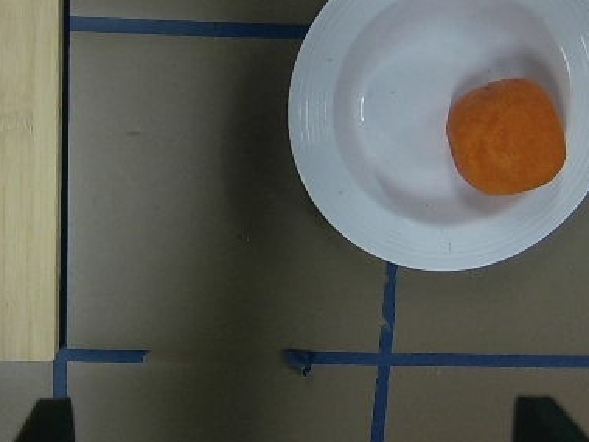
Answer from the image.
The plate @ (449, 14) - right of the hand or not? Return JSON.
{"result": true}
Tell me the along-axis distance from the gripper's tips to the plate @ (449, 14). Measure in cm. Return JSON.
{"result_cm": 33.7}
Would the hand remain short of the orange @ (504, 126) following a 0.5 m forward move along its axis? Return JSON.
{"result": false}
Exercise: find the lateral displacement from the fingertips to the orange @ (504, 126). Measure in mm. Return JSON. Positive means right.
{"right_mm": 156}
